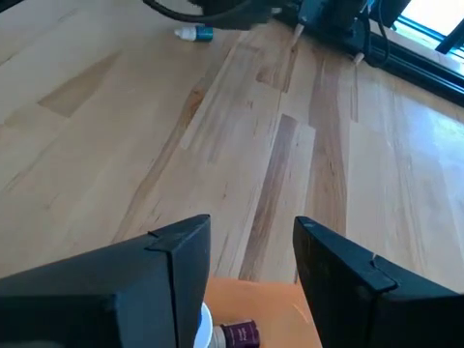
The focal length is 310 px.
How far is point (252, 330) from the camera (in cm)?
19.9
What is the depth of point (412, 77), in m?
0.510
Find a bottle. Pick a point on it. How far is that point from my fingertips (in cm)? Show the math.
Where the fingertips would meet: at (256, 227), depth ≈ 10.9 cm
Bottle: at (199, 33), depth ≈ 39.9 cm
Forward = object depth − fingertip depth = 39.9 − 10.9 = 29.0 cm
Right of the fingertips ≈ -4.5 cm
Down from the fingertips ≈ -19.8 cm
Straight-line distance = √(forward² + right² + down²) = √(29.0² + (-4.5)² + (-19.8)²) = 35.4 cm
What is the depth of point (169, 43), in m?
0.378
